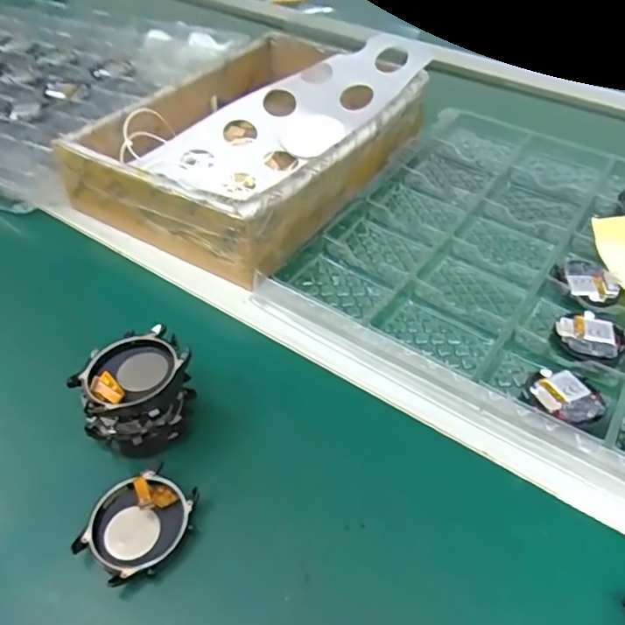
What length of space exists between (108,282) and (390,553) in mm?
297

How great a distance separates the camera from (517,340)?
1.166 ft

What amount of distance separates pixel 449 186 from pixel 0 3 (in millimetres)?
707

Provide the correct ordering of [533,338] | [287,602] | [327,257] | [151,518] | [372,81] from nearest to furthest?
[287,602] → [151,518] → [533,338] → [327,257] → [372,81]

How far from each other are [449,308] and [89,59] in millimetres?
532

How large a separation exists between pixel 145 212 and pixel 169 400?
17.6 cm

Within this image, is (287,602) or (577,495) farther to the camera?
(577,495)

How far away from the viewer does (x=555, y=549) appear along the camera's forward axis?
0.859ft

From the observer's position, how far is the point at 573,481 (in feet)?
0.931

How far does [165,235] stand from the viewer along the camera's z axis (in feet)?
1.337

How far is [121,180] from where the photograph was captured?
390 mm

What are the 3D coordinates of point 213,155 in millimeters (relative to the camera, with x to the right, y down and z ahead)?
(-82, -130, 471)

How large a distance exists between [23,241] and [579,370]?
1.369 ft

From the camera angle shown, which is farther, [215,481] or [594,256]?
[594,256]

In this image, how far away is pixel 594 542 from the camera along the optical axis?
0.861 ft

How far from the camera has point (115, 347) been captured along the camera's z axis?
29.2cm

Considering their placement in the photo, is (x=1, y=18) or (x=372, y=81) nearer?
(x=372, y=81)

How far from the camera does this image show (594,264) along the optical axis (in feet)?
1.333

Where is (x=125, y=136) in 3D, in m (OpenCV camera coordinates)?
(-0.153, -0.143, 0.464)

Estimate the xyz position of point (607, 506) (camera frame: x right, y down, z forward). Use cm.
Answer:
(14.3, 9.4, 27.5)

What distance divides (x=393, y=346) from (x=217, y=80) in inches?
13.28

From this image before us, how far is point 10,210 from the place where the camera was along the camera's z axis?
450 mm

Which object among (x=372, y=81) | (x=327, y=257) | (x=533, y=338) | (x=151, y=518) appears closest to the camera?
(x=151, y=518)
